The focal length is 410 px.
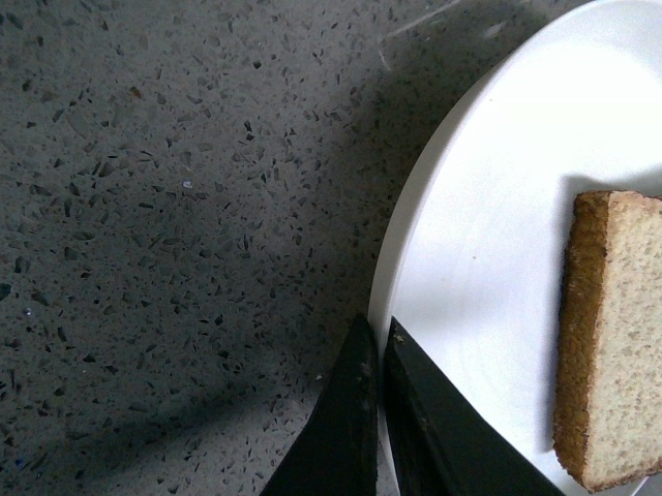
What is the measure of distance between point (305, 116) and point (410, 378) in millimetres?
71

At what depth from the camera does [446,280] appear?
4.70 inches

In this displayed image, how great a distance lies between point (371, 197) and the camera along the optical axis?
123mm

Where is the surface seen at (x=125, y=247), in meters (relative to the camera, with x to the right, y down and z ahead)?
(-0.044, -0.002, 0.089)

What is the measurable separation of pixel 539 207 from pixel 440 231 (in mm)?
43

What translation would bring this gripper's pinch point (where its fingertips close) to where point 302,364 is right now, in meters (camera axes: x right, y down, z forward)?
(-0.018, 0.013, 0.016)

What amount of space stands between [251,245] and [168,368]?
0.116ft

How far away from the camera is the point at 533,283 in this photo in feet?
0.453

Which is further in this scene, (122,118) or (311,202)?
(311,202)

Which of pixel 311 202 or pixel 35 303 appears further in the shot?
pixel 311 202

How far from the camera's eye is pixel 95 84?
3.21 inches

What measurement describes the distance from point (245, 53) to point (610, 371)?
5.91 inches

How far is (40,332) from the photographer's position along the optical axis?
82 millimetres

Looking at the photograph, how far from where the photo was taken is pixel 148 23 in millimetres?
85

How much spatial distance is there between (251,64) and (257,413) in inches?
3.55

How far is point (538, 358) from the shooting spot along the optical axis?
145 millimetres

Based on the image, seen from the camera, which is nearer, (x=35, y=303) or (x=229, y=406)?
(x=35, y=303)

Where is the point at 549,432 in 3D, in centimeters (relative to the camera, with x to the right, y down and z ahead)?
(8.1, 6.6, 15.2)

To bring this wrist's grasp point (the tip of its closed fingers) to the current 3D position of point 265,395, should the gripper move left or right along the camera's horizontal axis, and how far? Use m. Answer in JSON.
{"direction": "left", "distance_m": 0.028}

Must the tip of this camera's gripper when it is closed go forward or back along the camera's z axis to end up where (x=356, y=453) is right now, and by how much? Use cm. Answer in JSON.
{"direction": "back", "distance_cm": 4.2}

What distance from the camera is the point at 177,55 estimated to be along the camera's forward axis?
0.089 m

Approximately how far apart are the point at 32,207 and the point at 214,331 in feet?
0.153

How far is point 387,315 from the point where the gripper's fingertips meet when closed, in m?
0.015

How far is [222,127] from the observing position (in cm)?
9.7

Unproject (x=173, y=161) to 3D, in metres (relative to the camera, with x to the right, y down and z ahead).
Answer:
(-0.035, -0.021, 0.092)
